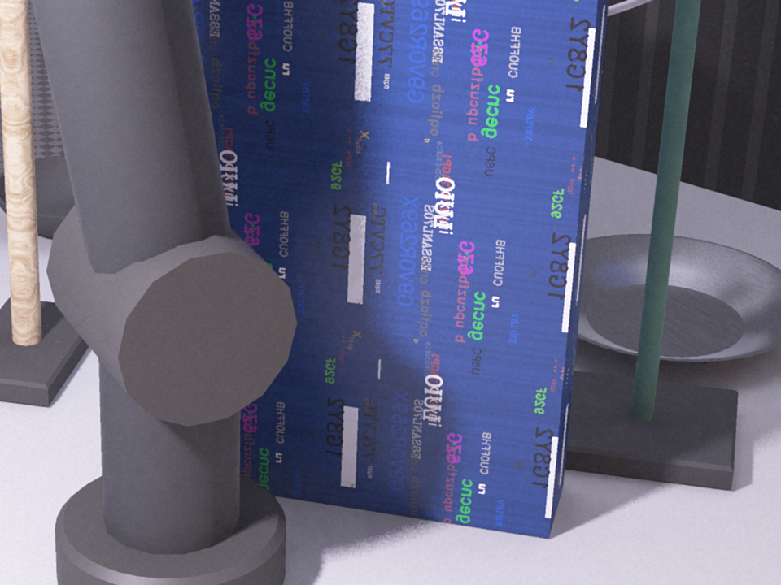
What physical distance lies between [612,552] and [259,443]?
0.615 ft

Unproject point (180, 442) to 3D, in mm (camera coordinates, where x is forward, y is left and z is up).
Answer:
(910, 95, -68)

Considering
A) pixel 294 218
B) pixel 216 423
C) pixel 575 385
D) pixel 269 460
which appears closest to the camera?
pixel 216 423

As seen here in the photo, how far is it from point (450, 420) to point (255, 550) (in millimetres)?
125

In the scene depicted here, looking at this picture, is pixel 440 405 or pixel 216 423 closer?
pixel 216 423

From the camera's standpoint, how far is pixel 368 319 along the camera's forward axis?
0.991 m

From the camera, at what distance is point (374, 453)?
40.32 inches

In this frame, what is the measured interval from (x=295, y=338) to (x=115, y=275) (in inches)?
6.04

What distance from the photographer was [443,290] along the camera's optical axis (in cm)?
97.5

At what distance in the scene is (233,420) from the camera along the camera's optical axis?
927 millimetres

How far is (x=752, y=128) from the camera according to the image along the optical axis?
1.606m

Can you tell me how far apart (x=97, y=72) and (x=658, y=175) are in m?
0.342

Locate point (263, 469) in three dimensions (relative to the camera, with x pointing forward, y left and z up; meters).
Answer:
(1.043, 0.066, -0.091)

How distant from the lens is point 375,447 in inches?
40.25

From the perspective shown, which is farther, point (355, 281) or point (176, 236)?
point (355, 281)

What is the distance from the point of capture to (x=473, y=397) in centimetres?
99.7

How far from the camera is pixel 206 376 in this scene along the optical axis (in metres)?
0.884
